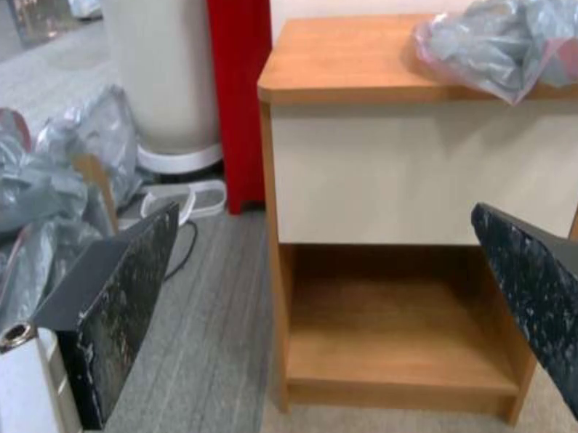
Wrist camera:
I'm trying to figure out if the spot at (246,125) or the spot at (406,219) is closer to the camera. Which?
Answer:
spot at (406,219)
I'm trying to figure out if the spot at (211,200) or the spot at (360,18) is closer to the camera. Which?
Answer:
spot at (360,18)
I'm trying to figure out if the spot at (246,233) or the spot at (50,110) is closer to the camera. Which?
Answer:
spot at (246,233)
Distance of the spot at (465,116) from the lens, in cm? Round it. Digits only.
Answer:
38
